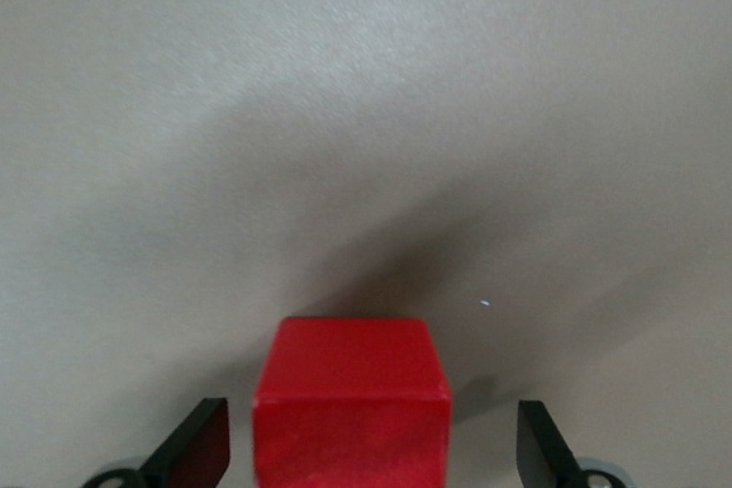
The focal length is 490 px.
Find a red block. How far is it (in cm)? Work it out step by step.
Location: (352, 404)
Edges: (253, 421), (448, 421)
Apparent size = 448 − 253 = 195 px
Physical size ≈ 5.0 cm
Depth = focal length × physical size ÷ apparent size = 490 × 5.0 ÷ 195 = 12.6 cm
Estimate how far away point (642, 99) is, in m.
0.170
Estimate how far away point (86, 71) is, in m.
0.150
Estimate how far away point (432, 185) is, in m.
0.169
